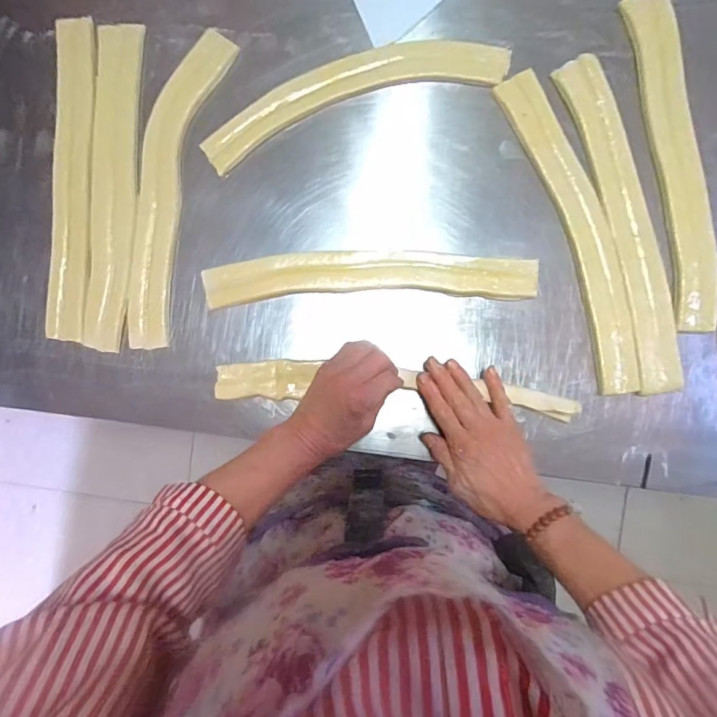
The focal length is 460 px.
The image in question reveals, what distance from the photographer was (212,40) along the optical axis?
20.00 inches

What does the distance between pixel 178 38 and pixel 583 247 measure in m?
0.481

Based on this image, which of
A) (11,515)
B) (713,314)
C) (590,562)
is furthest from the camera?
(11,515)

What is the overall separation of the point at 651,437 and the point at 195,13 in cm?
65.5

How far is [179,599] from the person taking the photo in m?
0.299

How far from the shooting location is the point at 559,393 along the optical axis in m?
0.495

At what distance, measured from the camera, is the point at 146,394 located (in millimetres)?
491

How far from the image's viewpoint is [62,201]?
0.504 m

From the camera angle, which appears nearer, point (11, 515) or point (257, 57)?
point (257, 57)

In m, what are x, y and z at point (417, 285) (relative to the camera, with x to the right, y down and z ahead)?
(0.060, -0.075, 0.495)

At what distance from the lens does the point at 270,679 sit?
0.175m

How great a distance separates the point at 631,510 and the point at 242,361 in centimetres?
126.2

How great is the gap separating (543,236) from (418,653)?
439 millimetres

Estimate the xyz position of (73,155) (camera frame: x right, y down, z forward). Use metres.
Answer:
(-0.318, -0.223, 0.510)

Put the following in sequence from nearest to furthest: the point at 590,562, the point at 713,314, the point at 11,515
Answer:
the point at 590,562 < the point at 713,314 < the point at 11,515

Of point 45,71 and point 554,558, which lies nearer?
point 554,558

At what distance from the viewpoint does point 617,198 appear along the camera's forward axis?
501 mm

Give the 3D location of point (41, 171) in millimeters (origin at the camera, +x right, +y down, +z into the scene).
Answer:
(-354, -206, 507)

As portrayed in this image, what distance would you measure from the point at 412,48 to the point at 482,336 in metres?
0.310

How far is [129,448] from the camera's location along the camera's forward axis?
61.70 inches

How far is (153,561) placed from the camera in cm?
29.3

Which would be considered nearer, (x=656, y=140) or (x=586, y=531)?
(x=586, y=531)

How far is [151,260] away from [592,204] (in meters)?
0.472
